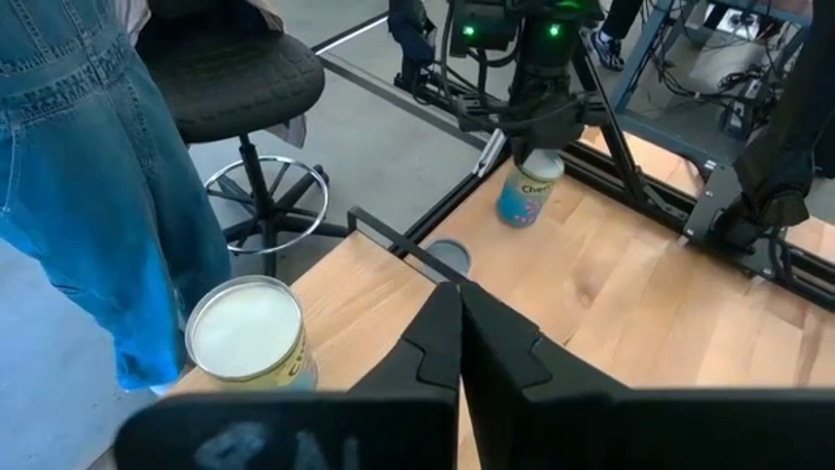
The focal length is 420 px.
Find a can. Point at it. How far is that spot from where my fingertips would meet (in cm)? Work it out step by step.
Where the fingertips would meet: pixel (456, 304), depth: about 10.9 cm
Can: pixel (248, 347), depth: about 24.5 cm
Ahead = object depth - fingertip depth = 24.5 - 10.9 = 13.6 cm
Right of the fingertips: about -10.9 cm
Down from the fingertips: about 4.9 cm
Straight-line distance = sqrt(ahead^2 + right^2 + down^2) = sqrt(13.6^2 + (-10.9)^2 + 4.9^2) = 18.1 cm
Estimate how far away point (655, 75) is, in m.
2.34
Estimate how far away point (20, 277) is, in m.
1.39
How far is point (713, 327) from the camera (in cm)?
54.8
